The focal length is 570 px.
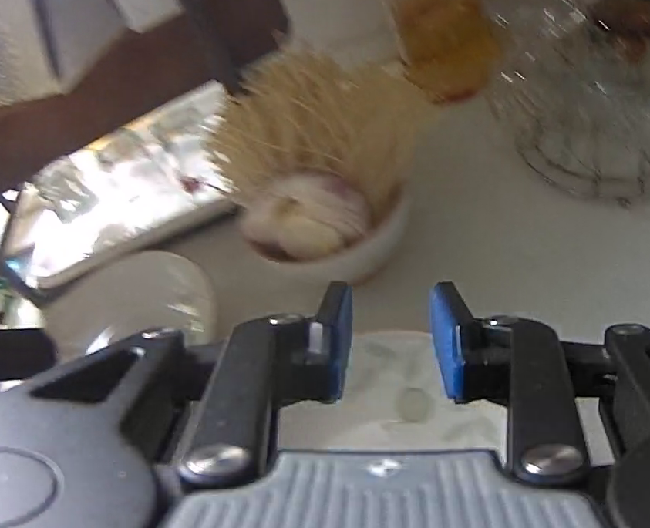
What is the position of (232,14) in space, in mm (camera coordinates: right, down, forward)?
(-85, -214, 460)

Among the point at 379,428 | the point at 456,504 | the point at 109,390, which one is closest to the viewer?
the point at 456,504

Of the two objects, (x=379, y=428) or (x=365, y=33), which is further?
(x=365, y=33)

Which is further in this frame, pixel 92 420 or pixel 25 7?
pixel 25 7

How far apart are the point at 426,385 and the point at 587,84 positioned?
21.3 cm

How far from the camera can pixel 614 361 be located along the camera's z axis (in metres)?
0.081

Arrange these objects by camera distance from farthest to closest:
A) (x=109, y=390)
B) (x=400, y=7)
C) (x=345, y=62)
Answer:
(x=345, y=62) > (x=400, y=7) > (x=109, y=390)

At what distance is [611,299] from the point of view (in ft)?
1.067

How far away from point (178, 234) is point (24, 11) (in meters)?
0.241

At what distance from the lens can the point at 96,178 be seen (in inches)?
21.13

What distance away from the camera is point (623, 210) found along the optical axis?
14.20 inches

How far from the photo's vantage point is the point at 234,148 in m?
0.398

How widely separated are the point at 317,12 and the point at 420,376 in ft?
1.270

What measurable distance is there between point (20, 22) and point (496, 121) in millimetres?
406

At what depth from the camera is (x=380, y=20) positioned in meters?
0.555

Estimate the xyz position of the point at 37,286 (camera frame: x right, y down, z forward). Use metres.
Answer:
(-0.293, 0.033, 0.531)

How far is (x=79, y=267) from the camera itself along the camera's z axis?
20.55 inches

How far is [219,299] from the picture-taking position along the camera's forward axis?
0.454 m

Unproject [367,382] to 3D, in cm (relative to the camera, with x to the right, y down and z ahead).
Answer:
(2.4, 7.2, 33.7)

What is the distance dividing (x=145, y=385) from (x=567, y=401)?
58 millimetres

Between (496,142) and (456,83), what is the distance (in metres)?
0.088

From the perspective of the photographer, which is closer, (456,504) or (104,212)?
(456,504)

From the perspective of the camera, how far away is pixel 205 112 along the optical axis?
0.506 m
